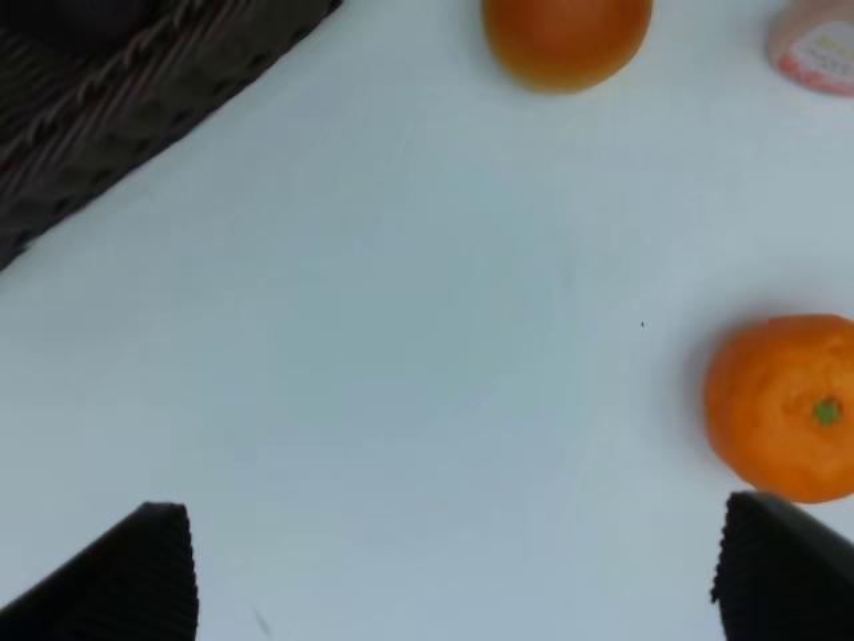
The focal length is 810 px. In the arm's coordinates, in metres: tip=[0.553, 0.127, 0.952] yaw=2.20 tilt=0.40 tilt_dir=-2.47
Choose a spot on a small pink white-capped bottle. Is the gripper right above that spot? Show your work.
Small pink white-capped bottle: pixel (810, 50)
Spot straight below the gripper: (451, 393)
Gap right in the image: about 0.132 m
Gap up in the image: about 0.128 m
Image right, in the arm's axes = (cos(yaw), sin(yaw)) = (cos(2.20), sin(2.20)) = (-0.589, 0.808)
Image up, in the arm's axes = (-sin(yaw), cos(yaw)) = (-0.808, -0.589)
Move = gap right * image right + gap up * image up = 0.132 * (-0.589, 0.808) + 0.128 * (-0.808, -0.589) = (-0.181, 0.031) m
Goal = tip + move = (0.553, 0.127) + (-0.181, 0.031) = (0.372, 0.158) m
Distance to move = sqrt((-0.181)^2 + 0.031^2) = 0.184 m
Lined up (within 0.02 m)? 0.184 >= 0.02, so no
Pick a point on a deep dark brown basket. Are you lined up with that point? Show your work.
Deep dark brown basket: pixel (84, 120)
Spot straight below the gripper: (451, 393)
Gap right in the image: about -0.109 m
Gap up in the image: about 0.092 m
Image right, in the arm's axes = (cos(yaw), sin(yaw)) = (cos(2.20), sin(2.20)) = (-0.589, 0.808)
Image up, in the arm's axes = (-sin(yaw), cos(yaw)) = (-0.808, -0.589)
Move = gap right * image right + gap up * image up = -0.109 * (-0.589, 0.808) + 0.092 * (-0.808, -0.589) = (-0.010, -0.142) m
Goal = tip + move = (0.553, 0.127) + (-0.010, -0.142) = (0.543, -0.015) m
Distance to move = sqrt((-0.010)^2 + (-0.142)^2) = 0.142 m
Lined up (within 0.02 m)? 0.142 >= 0.02, so no
